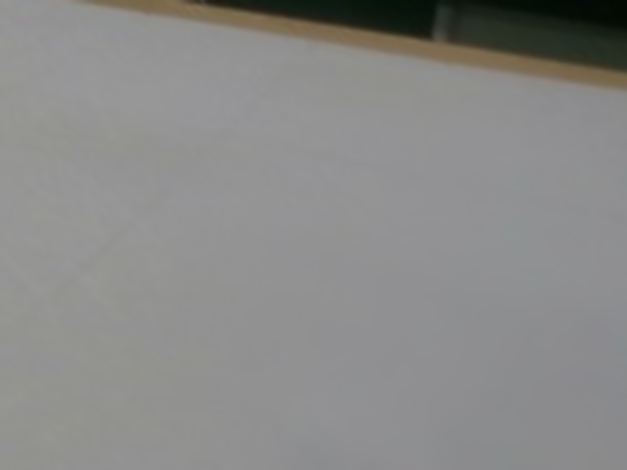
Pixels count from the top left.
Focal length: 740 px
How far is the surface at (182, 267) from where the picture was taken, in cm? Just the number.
25.0
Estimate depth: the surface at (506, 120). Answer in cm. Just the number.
37.8
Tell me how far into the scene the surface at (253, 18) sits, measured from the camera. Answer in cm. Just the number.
53.6
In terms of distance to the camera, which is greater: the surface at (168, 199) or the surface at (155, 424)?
surface at (168, 199)
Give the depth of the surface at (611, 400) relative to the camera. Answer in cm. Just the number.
21.7
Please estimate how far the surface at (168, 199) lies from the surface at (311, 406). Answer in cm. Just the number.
11.8
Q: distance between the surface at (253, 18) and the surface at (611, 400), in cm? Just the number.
40.0
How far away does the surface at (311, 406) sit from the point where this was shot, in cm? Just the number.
20.2
